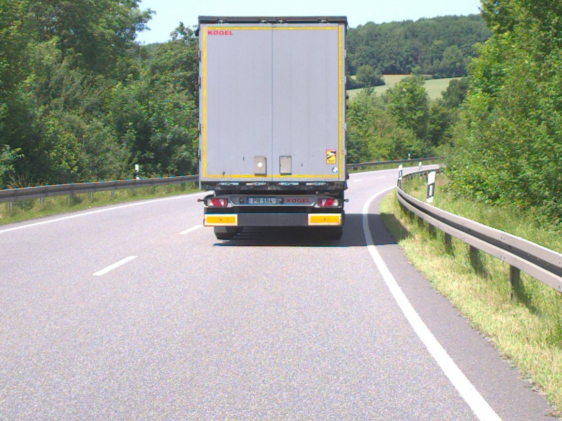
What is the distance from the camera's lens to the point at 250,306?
55.9 ft

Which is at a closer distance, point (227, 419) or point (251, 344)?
point (227, 419)

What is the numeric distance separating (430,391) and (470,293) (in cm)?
689

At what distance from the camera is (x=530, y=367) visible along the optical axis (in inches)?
466

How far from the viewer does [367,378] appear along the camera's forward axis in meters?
11.5

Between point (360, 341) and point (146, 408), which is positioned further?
point (360, 341)

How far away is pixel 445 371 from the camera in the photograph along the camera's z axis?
11.7m

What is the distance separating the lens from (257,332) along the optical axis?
1454cm

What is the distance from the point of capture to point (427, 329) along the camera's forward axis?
581 inches

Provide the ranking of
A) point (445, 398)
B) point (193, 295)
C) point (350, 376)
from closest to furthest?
1. point (445, 398)
2. point (350, 376)
3. point (193, 295)

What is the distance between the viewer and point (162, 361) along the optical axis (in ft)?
40.7

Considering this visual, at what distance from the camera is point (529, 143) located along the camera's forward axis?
37704 mm

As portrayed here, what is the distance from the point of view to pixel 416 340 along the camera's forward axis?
45.9ft

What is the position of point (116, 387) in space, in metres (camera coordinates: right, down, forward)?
(-1.11, 1.19, 11.16)

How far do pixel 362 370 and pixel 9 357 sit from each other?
276cm

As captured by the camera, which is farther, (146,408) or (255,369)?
(255,369)

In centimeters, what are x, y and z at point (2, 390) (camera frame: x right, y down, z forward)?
(-181, 117, 1080)

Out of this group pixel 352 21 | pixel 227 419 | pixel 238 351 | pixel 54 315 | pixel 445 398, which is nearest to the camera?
pixel 227 419

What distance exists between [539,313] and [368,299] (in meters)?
2.43

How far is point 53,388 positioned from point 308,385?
5.58ft

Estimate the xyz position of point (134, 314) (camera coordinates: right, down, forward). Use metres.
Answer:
(-1.43, 1.01, 16.19)

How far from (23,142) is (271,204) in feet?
104

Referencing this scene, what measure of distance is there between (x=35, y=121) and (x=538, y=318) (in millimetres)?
44538
